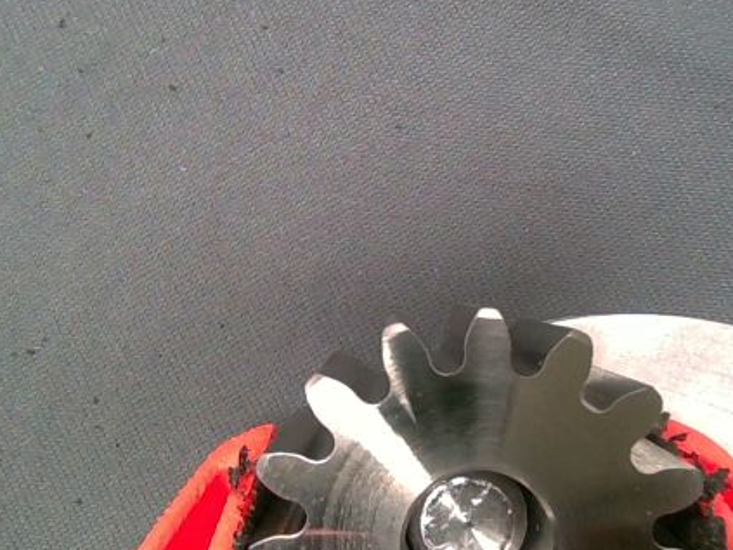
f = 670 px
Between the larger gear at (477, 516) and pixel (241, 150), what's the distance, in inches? 2.7 in.
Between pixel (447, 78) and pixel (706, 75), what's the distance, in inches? 1.7 in.
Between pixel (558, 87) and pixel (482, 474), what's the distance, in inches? 2.6 in.
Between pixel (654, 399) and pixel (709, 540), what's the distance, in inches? 0.7 in.
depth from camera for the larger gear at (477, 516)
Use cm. 7.2 cm.
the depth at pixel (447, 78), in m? 0.108 m.
